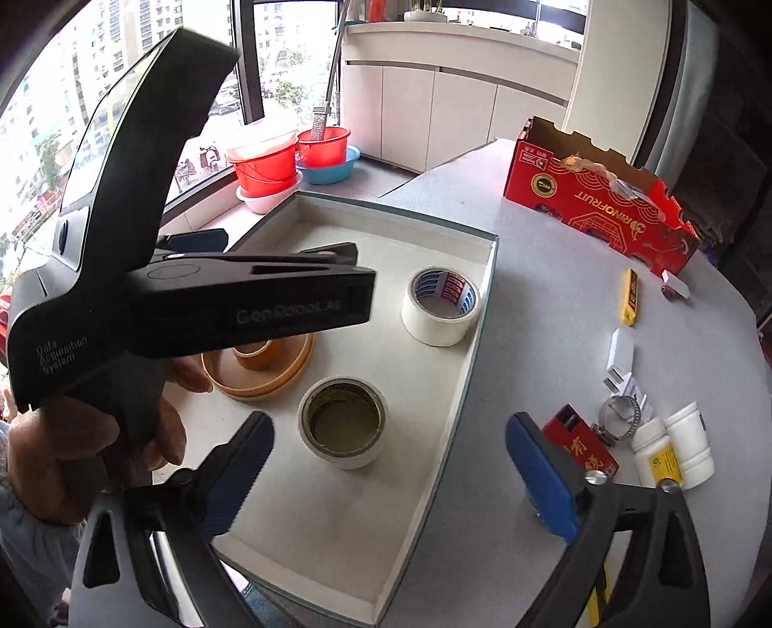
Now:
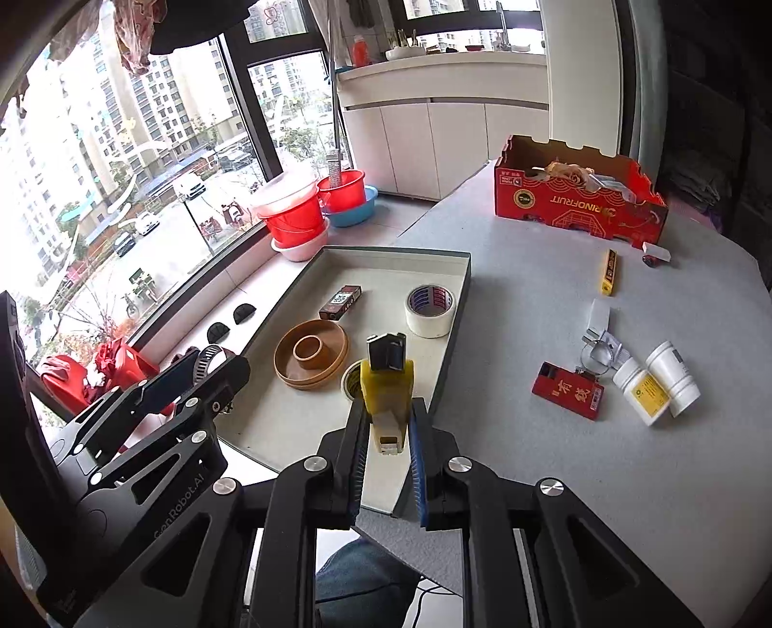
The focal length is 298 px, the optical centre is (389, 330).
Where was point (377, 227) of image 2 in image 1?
[352, 190]
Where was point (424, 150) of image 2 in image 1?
[419, 119]
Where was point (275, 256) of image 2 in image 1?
[239, 205]
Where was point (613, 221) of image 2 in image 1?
[639, 237]
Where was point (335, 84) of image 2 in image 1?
[341, 35]
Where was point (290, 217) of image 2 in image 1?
[260, 165]
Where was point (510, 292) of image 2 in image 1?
[519, 298]
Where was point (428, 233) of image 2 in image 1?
[421, 201]
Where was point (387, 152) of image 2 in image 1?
[379, 114]
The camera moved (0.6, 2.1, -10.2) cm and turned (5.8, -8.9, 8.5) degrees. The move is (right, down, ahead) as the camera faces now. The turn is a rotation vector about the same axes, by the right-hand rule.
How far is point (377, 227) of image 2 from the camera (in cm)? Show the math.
Match in image 1: (352, 190)
Lens distortion: too large to triangulate
Depth: about 152.8 cm
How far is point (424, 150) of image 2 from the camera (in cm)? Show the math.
Match in image 1: (419, 119)
Lens distortion: too large to triangulate
Depth: about 129.4 cm
